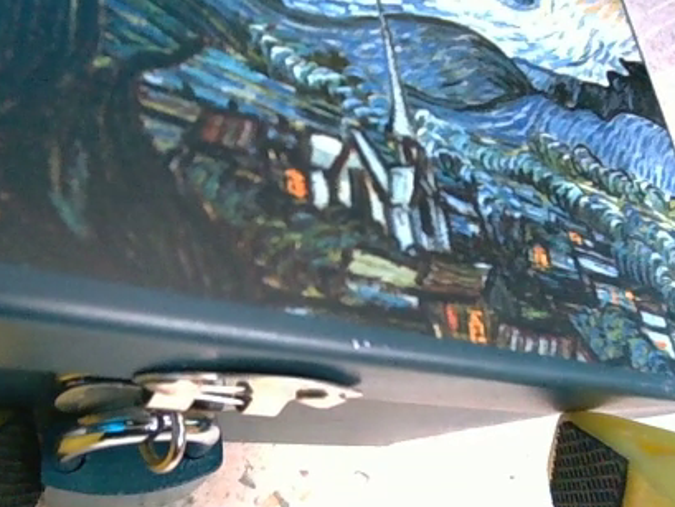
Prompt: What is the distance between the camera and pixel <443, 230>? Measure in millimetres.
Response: 69 millimetres.

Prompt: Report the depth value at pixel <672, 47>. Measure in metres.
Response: 0.409 metres.

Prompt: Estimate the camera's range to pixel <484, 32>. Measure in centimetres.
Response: 8.9 centimetres.

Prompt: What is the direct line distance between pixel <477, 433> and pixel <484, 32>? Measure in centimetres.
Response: 11.6 centimetres.

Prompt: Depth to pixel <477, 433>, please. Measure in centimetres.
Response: 17.4 centimetres.

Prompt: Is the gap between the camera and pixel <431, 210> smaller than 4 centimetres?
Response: No.

